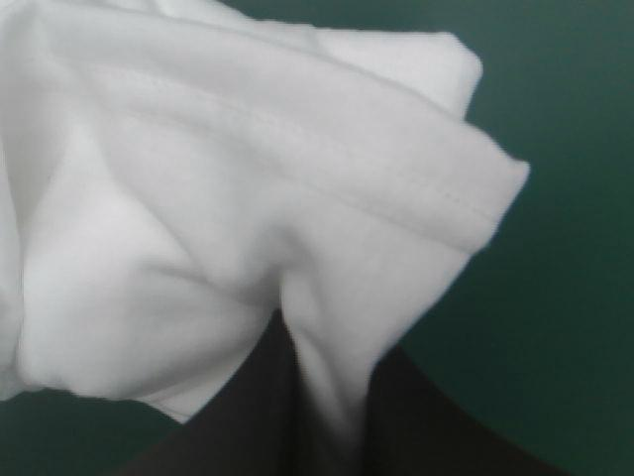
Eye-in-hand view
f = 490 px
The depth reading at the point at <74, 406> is 207 mm.
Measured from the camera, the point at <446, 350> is 180 mm away.
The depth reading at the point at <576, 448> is 188 mm.
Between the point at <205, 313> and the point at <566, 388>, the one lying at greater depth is the point at <566, 388>.
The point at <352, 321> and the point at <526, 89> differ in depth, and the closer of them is the point at <352, 321>.
